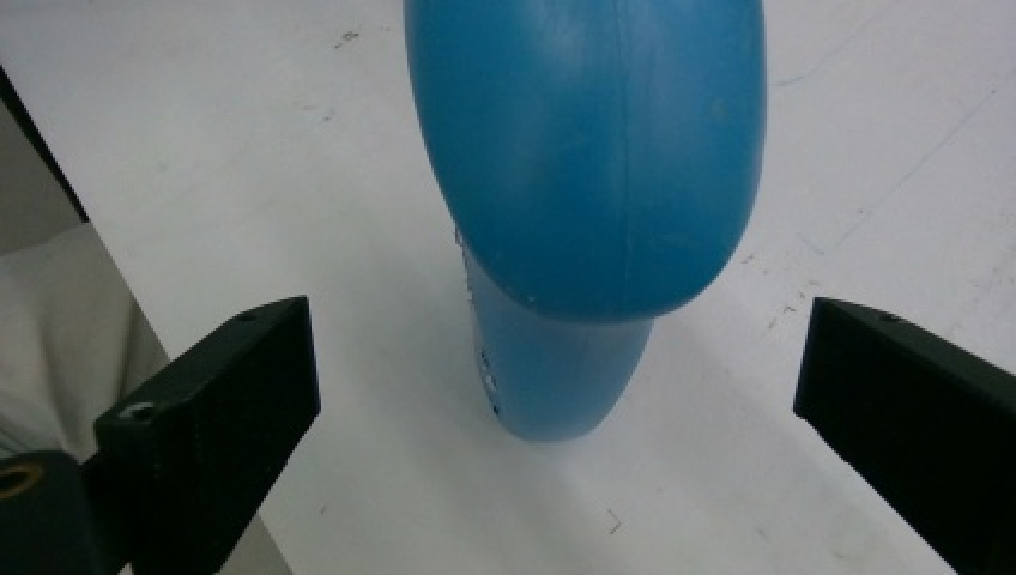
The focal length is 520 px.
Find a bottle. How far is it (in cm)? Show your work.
Location: (588, 204)
Endpoints: (454, 220), (746, 220)
Size in pixels = 746 - 454 = 292 px
Real size ≈ 4.1 cm
Distance from the camera = focal length * real size / size in pixels = 520 * 4.1 / 292 = 7.3 cm
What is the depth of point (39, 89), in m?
0.285
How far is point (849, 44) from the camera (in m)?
0.286
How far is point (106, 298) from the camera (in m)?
0.380
